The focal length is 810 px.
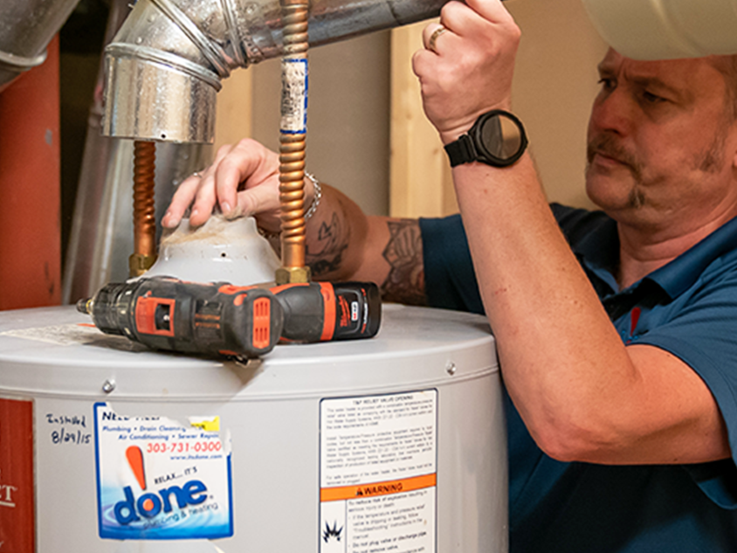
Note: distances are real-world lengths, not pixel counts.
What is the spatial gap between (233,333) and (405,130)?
1056 millimetres

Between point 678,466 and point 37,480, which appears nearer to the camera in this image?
point 37,480

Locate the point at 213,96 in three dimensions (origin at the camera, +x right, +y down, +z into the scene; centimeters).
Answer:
(-17, -20, 90)

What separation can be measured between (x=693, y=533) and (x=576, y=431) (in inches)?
11.9

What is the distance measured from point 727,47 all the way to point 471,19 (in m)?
0.25

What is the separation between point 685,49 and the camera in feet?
2.31

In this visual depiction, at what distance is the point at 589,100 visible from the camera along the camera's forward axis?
158 cm

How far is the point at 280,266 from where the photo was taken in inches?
33.5

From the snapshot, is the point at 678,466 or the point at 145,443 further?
the point at 678,466

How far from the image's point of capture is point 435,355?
0.73 meters

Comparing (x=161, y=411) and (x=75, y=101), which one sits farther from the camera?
(x=75, y=101)

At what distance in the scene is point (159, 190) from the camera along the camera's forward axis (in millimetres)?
1224

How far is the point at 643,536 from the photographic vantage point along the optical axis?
105 cm

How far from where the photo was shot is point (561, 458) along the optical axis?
2.93ft

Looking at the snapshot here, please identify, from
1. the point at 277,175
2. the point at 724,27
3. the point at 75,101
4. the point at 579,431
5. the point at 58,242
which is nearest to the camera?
the point at 724,27

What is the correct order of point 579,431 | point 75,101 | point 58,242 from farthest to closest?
point 75,101
point 58,242
point 579,431

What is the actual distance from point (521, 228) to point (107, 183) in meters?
0.68

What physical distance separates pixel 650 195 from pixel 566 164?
0.47m

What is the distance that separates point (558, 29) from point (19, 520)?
1325mm

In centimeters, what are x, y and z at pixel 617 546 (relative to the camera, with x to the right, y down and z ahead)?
(32, 35, 106)

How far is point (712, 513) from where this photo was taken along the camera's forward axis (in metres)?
1.03

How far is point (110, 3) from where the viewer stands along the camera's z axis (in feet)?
4.47

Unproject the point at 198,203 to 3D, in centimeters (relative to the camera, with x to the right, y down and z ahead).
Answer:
(-18, -8, 87)
